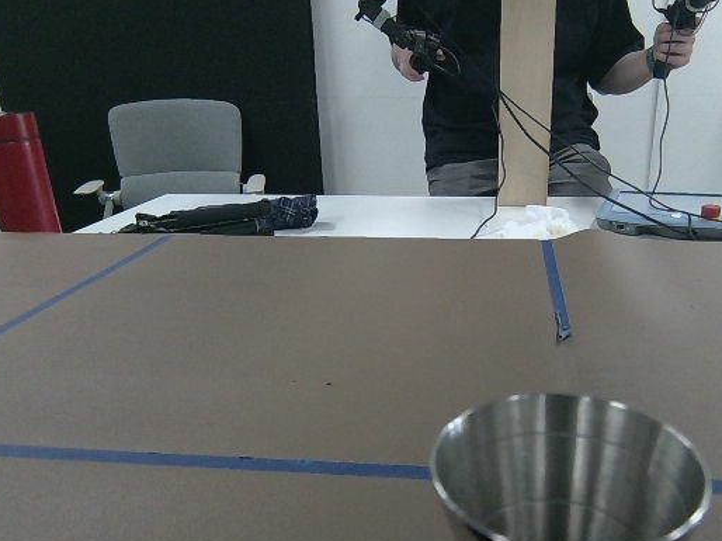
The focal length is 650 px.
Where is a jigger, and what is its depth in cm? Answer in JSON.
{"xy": [576, 498], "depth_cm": 14.3}
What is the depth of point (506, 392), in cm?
37.8
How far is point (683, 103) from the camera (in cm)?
236.4
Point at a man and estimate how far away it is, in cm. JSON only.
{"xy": [600, 52], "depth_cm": 149.2}
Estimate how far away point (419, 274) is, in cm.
57.5
